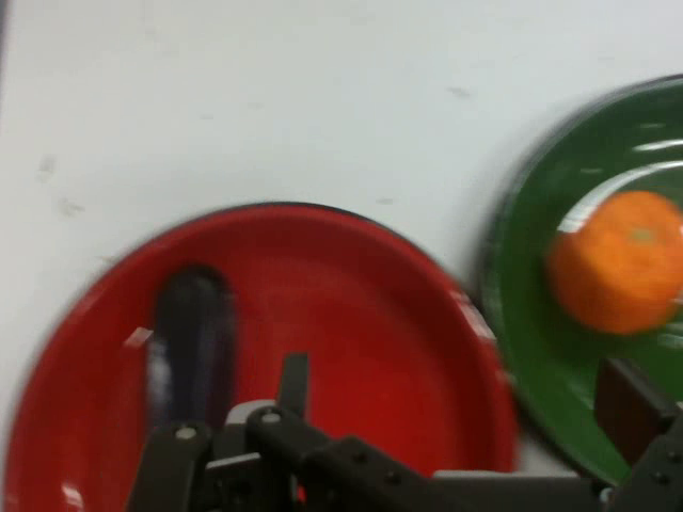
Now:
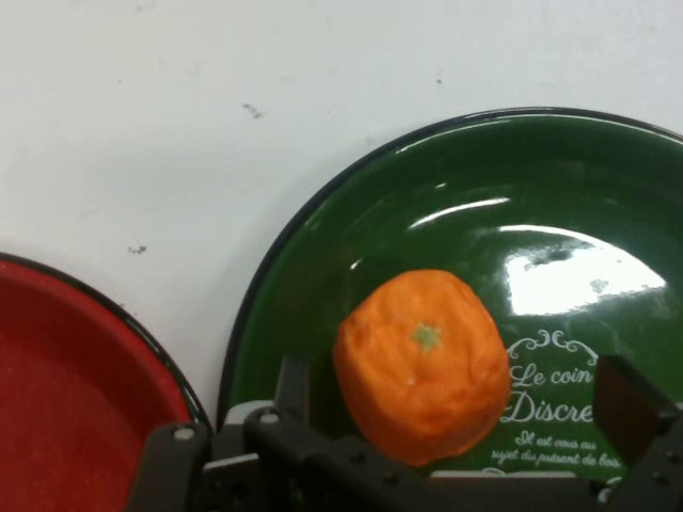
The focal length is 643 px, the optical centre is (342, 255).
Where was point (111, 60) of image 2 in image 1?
[344, 61]
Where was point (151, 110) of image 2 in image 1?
[380, 97]
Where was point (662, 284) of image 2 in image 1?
out of view
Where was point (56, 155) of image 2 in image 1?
[314, 134]
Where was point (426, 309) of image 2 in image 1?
[638, 218]
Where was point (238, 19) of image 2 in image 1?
[437, 22]
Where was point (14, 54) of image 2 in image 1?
[269, 62]
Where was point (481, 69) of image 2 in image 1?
[638, 47]
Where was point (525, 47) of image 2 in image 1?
[671, 28]
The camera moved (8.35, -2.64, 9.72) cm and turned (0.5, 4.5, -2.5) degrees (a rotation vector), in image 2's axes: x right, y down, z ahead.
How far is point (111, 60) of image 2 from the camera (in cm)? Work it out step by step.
Same point in image 1: (344, 61)
Lens distortion: small
Without the rotation = (344, 61) rotated by (-0.5, -4.5, 2.5) degrees = (302, 66)
Shift in x = 302 - 111 = 191 px
Pixels from centre = 302 - 342 = -40 px
Depth = (focal length * move right - pixels from centre * move ahead) / shift = (643 * 8.35 - (-40) * 9.72) / 191 = (5369.05 - (-388.8)) / 191 = 5757.85 / 191 = 30.1 cm
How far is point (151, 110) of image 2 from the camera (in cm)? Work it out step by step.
Same point in image 1: (380, 97)
Lens distortion: small
Without the rotation = (380, 97) rotated by (-0.5, -4.5, 2.5) degrees = (336, 104)
Shift in x = 336 - 151 = 185 px
Pixels from centre = 336 - 342 = -6 px
Depth = (focal length * move right - pixels from centre * move ahead) / shift = (643 * 8.35 - (-6) * 9.72) / 185 = (5369.05 - (-58.32)) / 185 = 5427.37 / 185 = 29.3 cm
